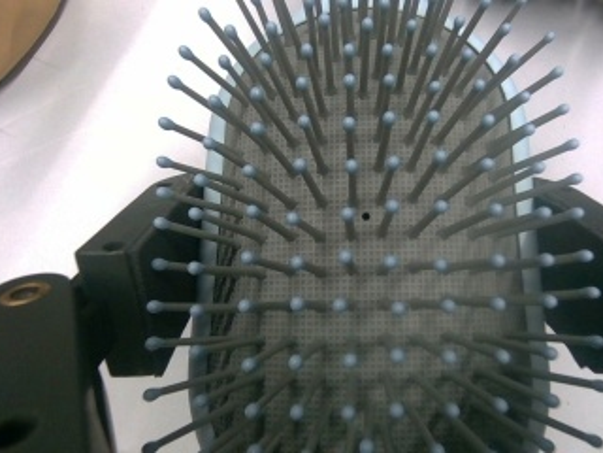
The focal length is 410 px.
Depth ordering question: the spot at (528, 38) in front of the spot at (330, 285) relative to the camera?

Nope.

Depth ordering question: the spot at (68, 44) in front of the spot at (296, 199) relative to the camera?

Nope.

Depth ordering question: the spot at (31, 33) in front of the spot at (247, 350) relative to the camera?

Nope.

